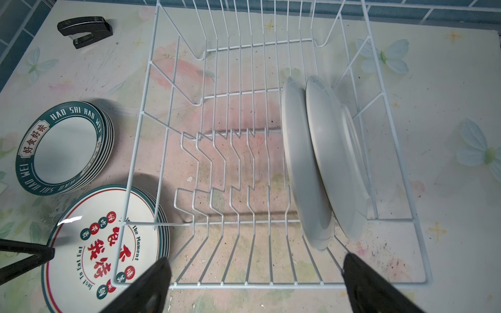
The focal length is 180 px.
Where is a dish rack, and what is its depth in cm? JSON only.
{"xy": [218, 218], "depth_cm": 31.5}
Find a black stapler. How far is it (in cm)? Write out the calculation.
Pixel: (87, 29)
Edge pixels: (67, 35), (107, 22)
Span in pixels = √((107 - 67)² + (35 - 22)²) = 42 px
Actual span ≈ 10.9 cm
Depth = focal length × actual span / span in pixels = 180 × 10.9 / 42 = 46.7 cm
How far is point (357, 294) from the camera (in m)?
0.07
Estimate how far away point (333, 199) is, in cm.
15.8
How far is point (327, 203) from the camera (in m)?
0.17
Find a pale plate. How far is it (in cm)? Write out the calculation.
Pixel: (310, 197)
Edge pixels: (285, 83), (323, 249)
Span in pixels = √((323 - 285)² + (249 - 83)²) = 170 px
Actual span ≈ 15.7 cm
Depth = focal length × actual span / span in pixels = 180 × 15.7 / 170 = 16.6 cm
